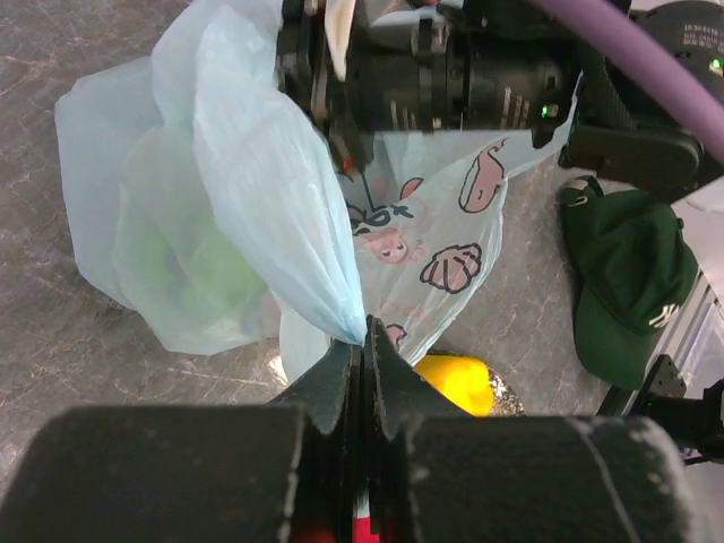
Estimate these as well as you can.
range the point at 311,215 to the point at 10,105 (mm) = 292
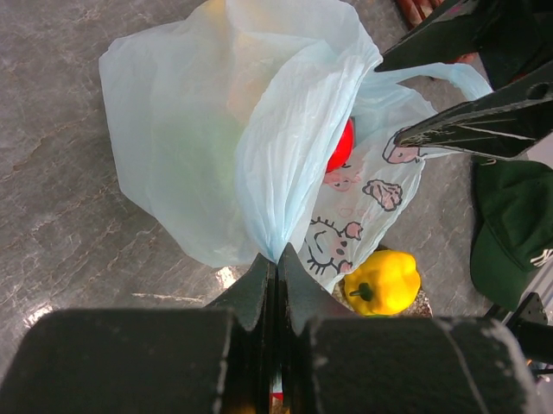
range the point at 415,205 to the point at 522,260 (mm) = 209
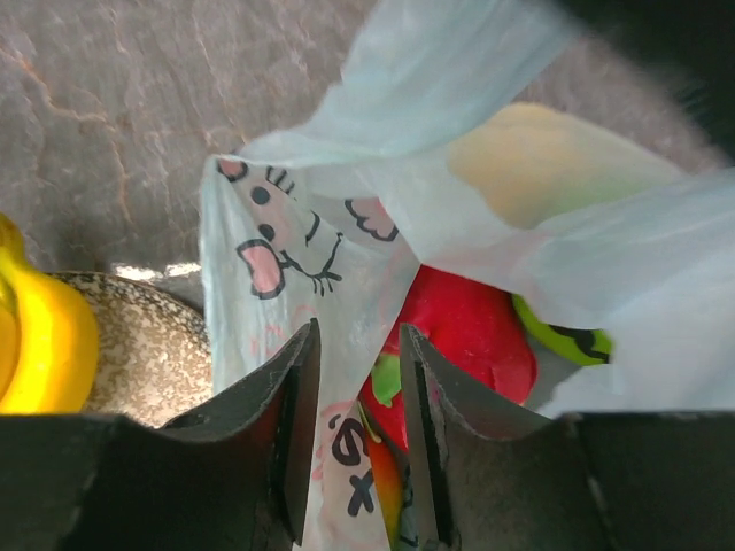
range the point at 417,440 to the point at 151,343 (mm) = 222
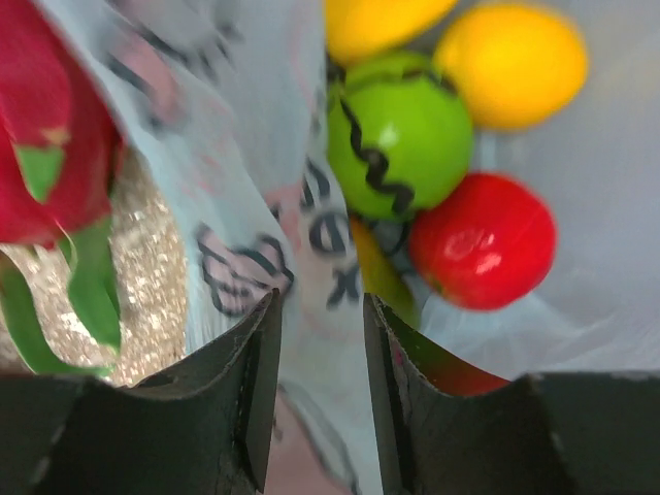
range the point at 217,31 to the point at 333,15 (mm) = 86
